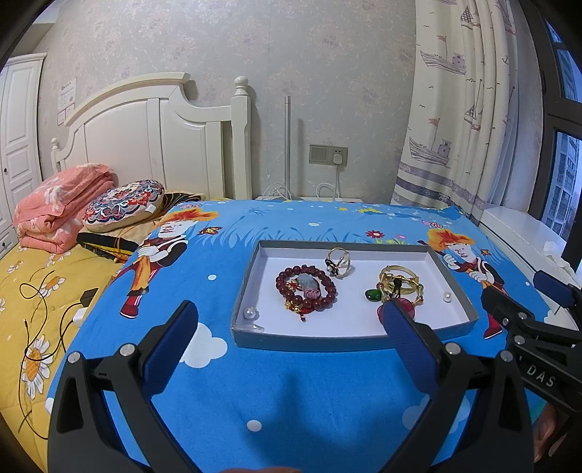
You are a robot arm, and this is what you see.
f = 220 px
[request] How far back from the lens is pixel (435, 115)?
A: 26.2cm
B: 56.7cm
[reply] B: 56.7cm
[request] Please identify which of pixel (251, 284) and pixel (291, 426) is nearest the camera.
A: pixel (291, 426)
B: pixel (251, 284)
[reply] A: pixel (291, 426)
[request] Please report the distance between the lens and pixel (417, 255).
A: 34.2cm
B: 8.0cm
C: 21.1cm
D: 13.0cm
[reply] A: 34.2cm
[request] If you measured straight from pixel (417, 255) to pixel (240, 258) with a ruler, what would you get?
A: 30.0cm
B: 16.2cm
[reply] A: 30.0cm
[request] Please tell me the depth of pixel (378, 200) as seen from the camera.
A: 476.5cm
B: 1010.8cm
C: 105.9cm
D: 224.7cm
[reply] C: 105.9cm
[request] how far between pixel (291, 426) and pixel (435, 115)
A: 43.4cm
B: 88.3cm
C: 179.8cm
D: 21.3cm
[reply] B: 88.3cm
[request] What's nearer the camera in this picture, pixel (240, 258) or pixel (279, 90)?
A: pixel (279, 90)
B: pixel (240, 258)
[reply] B: pixel (240, 258)
